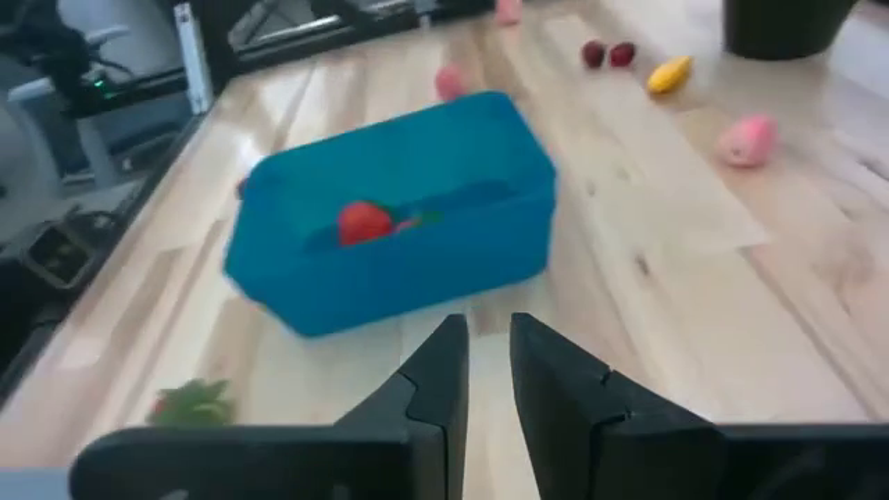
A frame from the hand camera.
With the camera looking straight north, which compass direction, west or east, leads from the red strawberry at pixel (366, 221) toward the red cherry at pixel (593, 47)? -> East.
Suppose this picture is shown in an ordinary, unmirrored preview. Does the red strawberry at pixel (366, 221) appear on the right or left side of the red cherry at pixel (593, 47)? -> Left.
Which of the red strawberry at pixel (366, 221) or the red cherry at pixel (593, 47) has the larger y coordinate if y increases upward in the image? -> The red cherry.
Suppose the lens is sharp at the distance of the red cherry at pixel (593, 47). Is the red strawberry at pixel (366, 221) blurry from being behind the focus or in front of the focus? -> In front of the focus.
If a torch held at the camera lights two identical objects, which ends up lit more weakly, the red cherry at pixel (593, 47) or the red strawberry at pixel (366, 221)? -> The red cherry.
